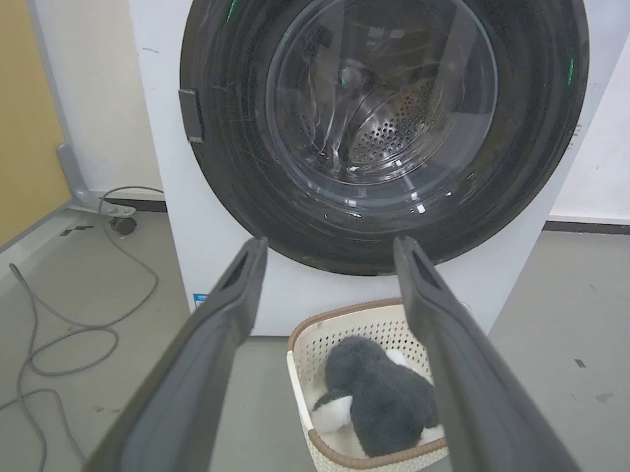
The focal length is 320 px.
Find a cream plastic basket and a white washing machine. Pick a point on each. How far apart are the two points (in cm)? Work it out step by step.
Cream plastic basket: at (373, 320), depth ~ 59.3 cm
White washing machine: at (367, 120), depth ~ 48.2 cm
Gap across the image ~ 33.5 cm
Depth gap = 59.3 - 48.2 = 11.1 cm
Total distance = sqrt(gap across the image**2 + depth gap**2) = sqrt(33.5**2 + 11.1**2) = 35.3 cm
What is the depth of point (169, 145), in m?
0.432
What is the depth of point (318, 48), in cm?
41.0
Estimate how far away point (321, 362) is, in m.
0.579
